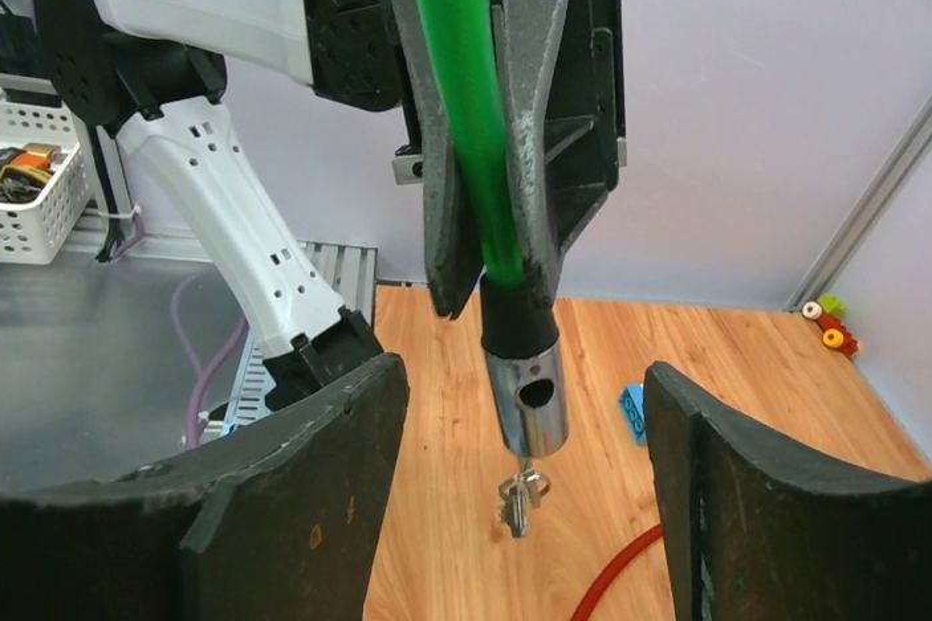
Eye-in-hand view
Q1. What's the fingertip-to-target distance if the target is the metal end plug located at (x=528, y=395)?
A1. 0.010 meters.

